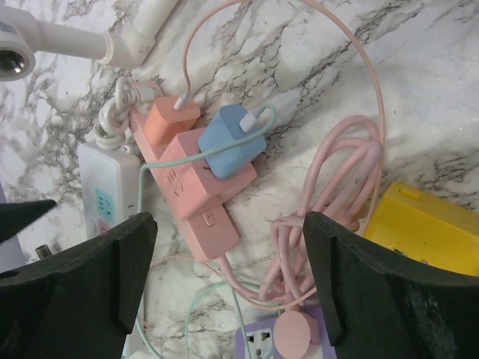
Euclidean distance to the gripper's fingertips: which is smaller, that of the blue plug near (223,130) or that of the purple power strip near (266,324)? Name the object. blue plug
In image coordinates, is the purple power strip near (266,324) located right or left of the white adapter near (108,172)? right
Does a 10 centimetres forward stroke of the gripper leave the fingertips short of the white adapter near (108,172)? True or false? true
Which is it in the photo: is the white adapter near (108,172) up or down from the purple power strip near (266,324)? up
